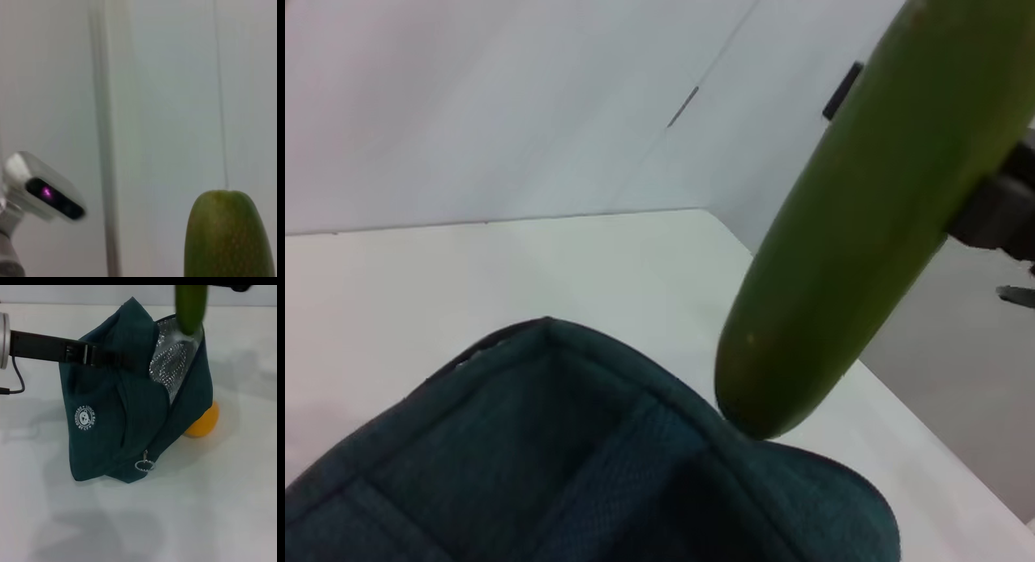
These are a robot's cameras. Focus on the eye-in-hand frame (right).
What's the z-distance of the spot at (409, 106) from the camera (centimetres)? 44.5 cm.
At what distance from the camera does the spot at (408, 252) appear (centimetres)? 52.3 cm.
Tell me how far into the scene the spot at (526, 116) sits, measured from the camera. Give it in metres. 0.530 m.
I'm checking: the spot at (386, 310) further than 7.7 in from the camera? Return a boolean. True
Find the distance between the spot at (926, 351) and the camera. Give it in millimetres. 1549 mm.
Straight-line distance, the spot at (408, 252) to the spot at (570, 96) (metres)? 0.150 m.
